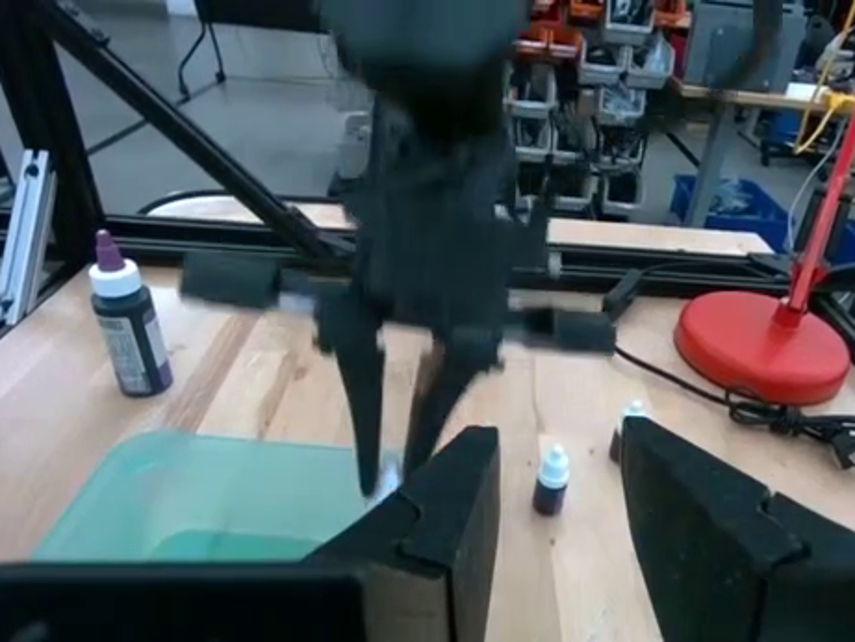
Taking depth into account, the white cap at <551, 472> and the small bottle at <123, 307> are 29 cm apart.
The true length of the small bottle at <123, 307>, not its pixel size, is 12 cm.
